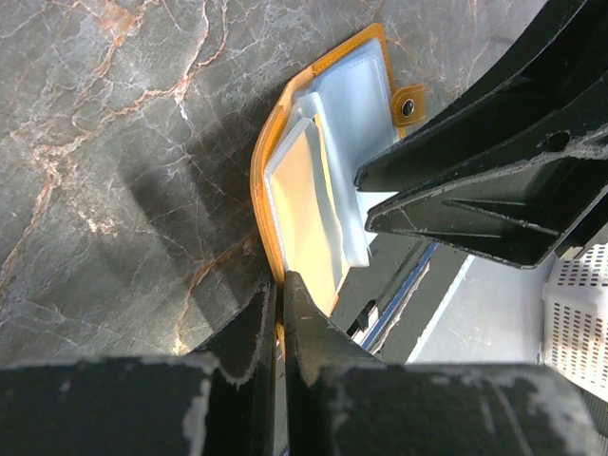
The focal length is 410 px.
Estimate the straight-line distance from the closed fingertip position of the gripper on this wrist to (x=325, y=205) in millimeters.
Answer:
52

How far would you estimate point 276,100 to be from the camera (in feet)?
0.567

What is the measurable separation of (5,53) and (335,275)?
155 millimetres

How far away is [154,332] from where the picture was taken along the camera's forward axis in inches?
5.60

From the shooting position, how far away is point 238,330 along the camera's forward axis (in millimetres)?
91

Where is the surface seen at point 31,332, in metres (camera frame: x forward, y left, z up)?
(0.112, 0.077, -0.030)

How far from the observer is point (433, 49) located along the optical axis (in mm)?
276

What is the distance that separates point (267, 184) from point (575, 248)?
0.141 m

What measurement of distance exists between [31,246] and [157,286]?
4.2 centimetres

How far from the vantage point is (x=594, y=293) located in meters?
0.599

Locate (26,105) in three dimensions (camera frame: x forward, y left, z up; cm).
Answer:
(10.4, 7.3, 3.2)

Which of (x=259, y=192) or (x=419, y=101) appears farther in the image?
(x=419, y=101)

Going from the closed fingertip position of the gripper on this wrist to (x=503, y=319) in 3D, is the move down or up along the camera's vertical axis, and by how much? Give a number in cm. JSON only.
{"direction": "down", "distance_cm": 9.1}

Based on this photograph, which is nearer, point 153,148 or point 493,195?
point 153,148

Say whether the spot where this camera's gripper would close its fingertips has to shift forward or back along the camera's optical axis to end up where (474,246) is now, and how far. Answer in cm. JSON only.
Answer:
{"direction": "forward", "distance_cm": 4.4}

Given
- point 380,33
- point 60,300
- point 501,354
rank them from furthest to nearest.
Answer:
1. point 501,354
2. point 380,33
3. point 60,300

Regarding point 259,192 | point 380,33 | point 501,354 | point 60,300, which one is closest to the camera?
point 60,300

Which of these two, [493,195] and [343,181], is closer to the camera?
[493,195]

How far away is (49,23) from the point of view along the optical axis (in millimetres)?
106

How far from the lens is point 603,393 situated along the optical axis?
665 mm

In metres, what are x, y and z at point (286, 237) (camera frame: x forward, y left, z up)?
(0.160, 0.007, -0.004)

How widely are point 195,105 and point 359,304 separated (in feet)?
0.503

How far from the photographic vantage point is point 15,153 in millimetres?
104

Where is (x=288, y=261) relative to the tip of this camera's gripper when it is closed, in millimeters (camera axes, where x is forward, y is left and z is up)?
(10, -2, 6)

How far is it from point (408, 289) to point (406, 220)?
116mm

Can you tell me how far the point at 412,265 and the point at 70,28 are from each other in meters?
0.246

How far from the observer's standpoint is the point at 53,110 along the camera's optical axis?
0.109 metres
